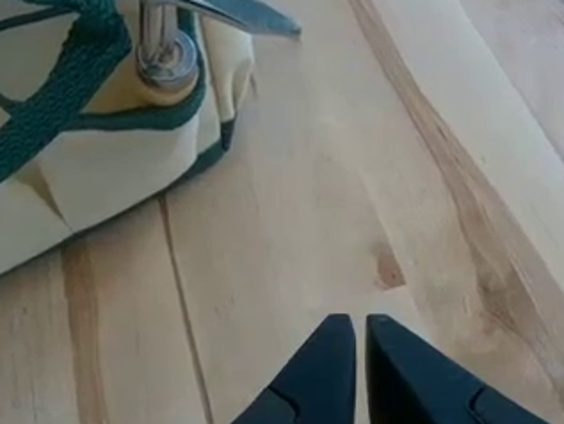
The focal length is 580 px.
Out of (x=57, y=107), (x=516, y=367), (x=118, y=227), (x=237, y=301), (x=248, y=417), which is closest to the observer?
(x=248, y=417)

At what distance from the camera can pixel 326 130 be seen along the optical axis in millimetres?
271

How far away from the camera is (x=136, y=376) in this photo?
214 millimetres

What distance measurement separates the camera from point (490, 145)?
0.857 ft

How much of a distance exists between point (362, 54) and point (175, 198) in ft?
0.40

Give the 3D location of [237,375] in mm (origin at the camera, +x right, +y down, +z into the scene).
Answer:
(-16, 60, 212)

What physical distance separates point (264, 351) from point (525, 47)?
7.97 inches

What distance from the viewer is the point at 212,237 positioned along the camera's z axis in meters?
0.24

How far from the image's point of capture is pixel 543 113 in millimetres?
268

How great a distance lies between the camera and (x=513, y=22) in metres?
0.30

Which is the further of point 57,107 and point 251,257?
point 251,257

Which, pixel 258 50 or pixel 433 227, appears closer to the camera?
pixel 433 227

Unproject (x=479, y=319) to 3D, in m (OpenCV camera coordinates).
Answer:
(0.076, 0.041, 0.217)

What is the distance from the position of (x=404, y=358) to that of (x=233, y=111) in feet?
0.63

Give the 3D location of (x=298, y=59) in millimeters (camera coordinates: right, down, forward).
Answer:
(9, -76, 297)

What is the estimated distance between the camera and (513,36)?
29.6 cm

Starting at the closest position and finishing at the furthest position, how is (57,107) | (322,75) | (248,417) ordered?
(248,417) → (57,107) → (322,75)

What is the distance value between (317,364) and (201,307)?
0.495ft

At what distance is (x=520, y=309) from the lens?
0.22m

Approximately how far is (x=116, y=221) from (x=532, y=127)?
0.19m

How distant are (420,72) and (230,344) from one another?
0.535 feet

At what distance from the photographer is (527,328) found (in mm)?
214

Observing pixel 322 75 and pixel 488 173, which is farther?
pixel 322 75
